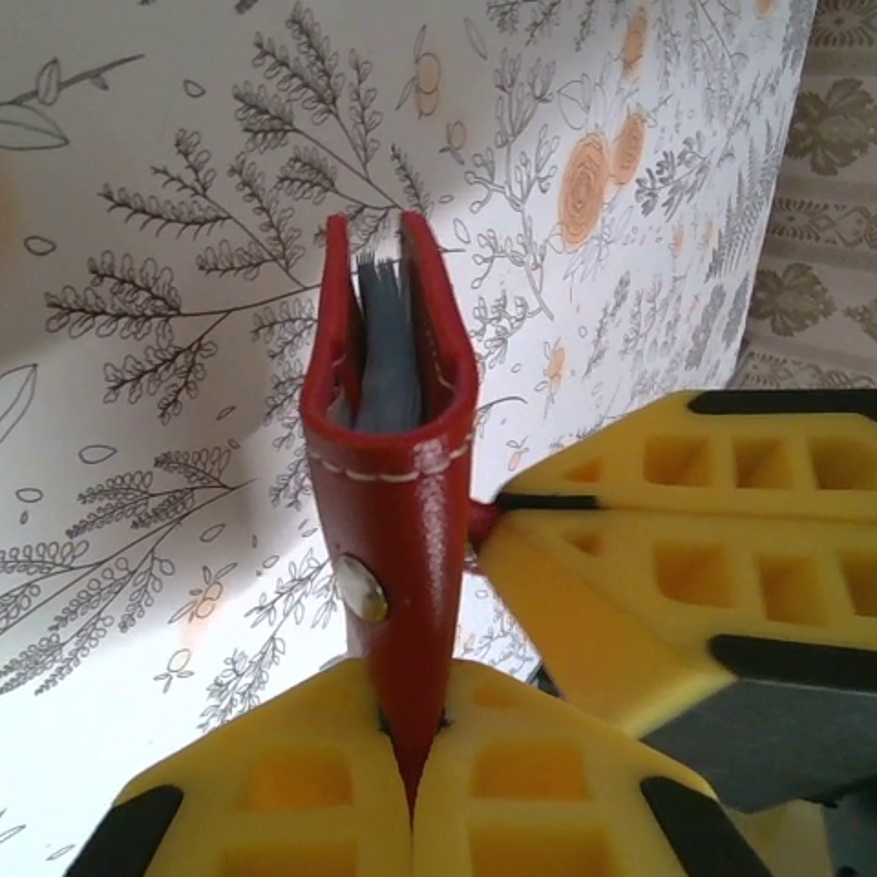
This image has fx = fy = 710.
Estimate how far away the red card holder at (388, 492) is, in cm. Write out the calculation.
Actual span: about 1.3 cm
Opposite edges: (317, 502), (468, 512)
Span in the image = sqrt((468 - 317)^2 + (512 - 502)^2) = 151 px
Distance = focal length * actual span / span in the image = 710 * 1.3 / 151 = 6.1 cm
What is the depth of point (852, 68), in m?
0.499
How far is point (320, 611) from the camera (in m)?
0.201
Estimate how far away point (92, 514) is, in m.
0.129
